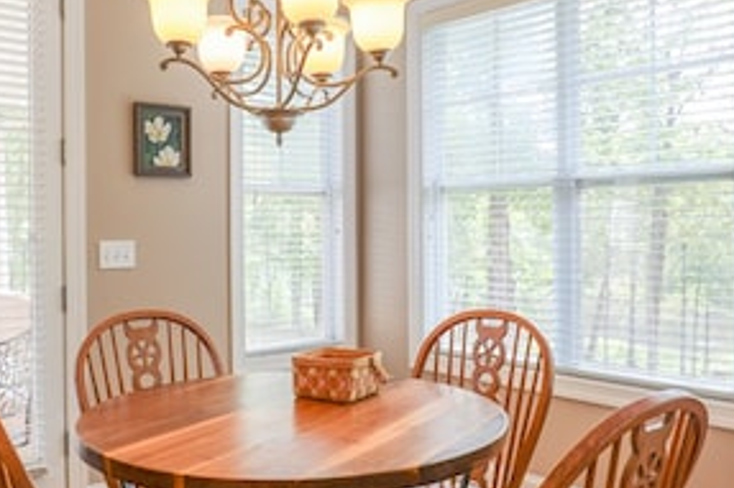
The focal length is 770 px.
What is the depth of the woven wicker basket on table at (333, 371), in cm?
208.6
